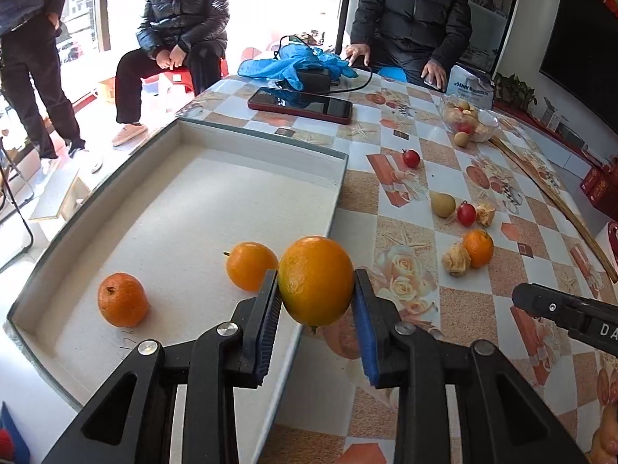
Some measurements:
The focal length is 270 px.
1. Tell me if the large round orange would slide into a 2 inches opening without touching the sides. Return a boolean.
True
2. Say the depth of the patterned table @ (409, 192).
11.5 inches.
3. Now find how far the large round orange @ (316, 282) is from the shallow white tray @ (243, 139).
9.0 inches.
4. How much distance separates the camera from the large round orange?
3.8 inches.
